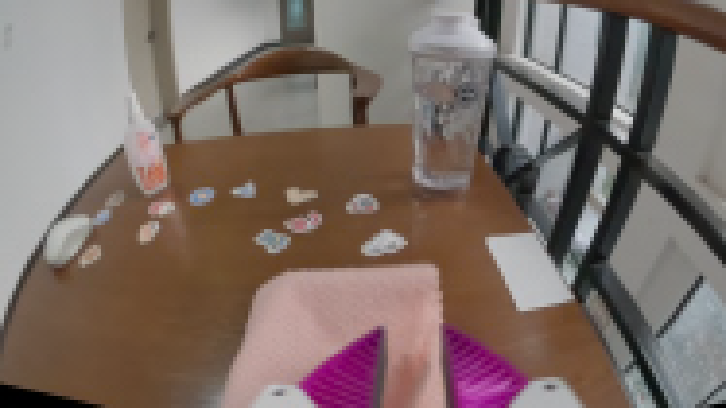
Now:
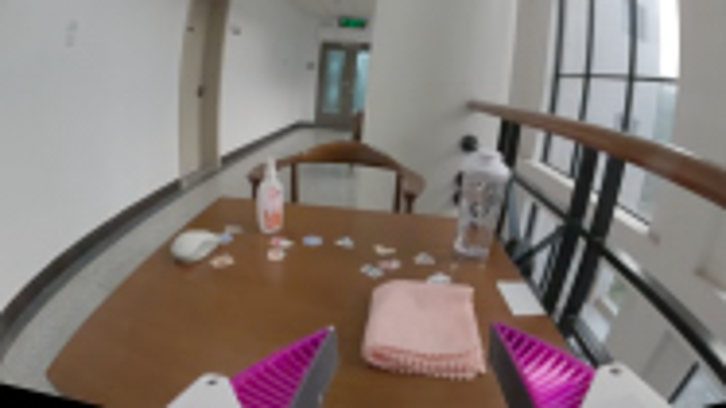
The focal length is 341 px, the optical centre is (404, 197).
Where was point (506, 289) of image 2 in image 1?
[502, 252]
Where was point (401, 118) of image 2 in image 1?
[356, 15]
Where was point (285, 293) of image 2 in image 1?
[142, 302]
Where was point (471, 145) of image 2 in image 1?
hidden
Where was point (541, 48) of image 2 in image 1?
out of view
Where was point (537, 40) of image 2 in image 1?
out of view
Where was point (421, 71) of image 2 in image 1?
out of view
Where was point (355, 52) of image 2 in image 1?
out of view
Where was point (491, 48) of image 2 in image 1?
out of view
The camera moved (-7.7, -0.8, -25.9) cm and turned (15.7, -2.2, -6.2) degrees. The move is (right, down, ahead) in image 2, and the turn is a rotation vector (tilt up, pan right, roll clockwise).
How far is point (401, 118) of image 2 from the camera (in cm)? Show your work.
In image 1: (356, 15)
Lens distortion: too large to triangulate
Estimated depth ≈ 178.8 cm
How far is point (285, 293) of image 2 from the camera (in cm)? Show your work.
In image 1: (142, 302)
Lens distortion: too large to triangulate
Estimated depth ≈ 47.6 cm
